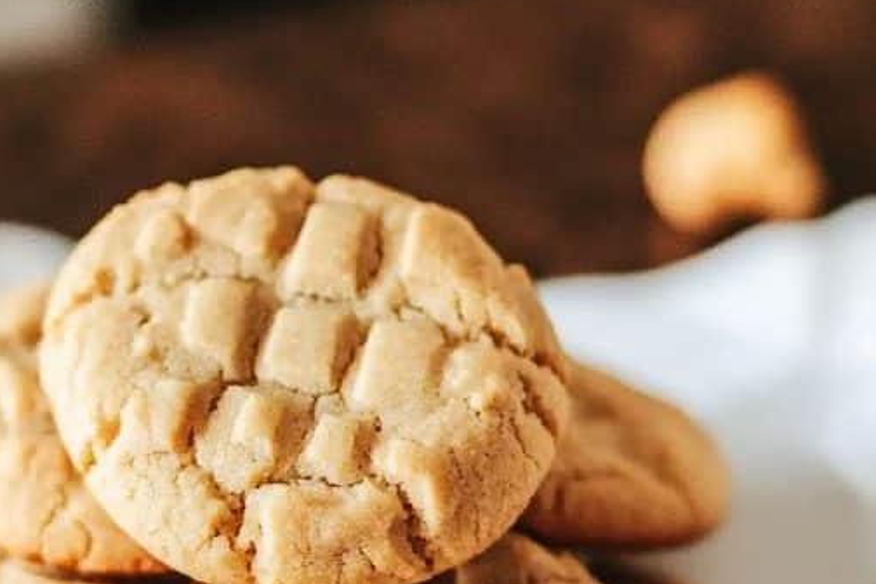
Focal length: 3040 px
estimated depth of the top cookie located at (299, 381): 39.9 cm
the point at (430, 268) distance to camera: 41.4 cm
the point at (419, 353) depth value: 40.2 cm
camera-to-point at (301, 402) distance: 39.8 cm
